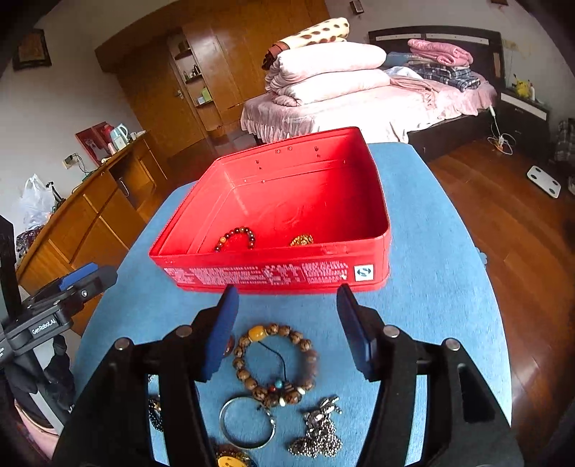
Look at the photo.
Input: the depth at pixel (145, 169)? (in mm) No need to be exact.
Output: About 1618 mm.
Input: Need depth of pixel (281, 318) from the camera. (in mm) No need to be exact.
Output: About 193 mm.
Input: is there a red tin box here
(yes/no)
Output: Yes.
